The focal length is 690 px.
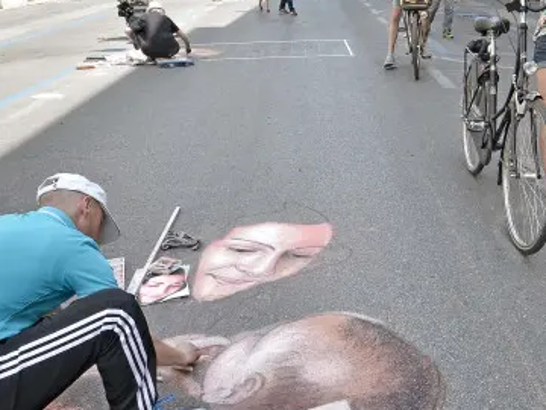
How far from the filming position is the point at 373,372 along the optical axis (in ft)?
9.49

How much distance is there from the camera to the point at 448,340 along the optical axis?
3.08m

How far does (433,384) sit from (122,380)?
1.23m

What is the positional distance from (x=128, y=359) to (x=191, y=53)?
10.7m

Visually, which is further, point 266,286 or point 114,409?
point 266,286

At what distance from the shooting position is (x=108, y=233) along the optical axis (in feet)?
8.43

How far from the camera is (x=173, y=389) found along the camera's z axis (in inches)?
115

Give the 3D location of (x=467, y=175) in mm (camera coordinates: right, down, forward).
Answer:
(1536, -232, 5307)

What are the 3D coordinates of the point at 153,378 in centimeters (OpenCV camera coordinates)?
(-41, 62, 251)

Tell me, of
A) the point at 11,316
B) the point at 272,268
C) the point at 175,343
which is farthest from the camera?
the point at 272,268

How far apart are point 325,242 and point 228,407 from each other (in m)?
1.68

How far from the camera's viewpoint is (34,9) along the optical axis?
22.8 meters

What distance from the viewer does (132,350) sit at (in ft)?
7.83

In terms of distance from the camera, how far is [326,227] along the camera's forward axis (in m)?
4.48

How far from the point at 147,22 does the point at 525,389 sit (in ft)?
32.1

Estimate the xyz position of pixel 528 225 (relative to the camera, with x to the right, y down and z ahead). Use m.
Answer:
(1.50, 0.12, 3.91)

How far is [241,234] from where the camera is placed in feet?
14.6

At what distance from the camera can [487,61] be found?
4.70m

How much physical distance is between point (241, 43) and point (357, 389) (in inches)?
467

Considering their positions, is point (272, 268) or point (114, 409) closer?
point (114, 409)

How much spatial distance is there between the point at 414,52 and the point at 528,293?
20.3 feet

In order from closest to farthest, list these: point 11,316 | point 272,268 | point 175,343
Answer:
point 11,316 < point 175,343 < point 272,268
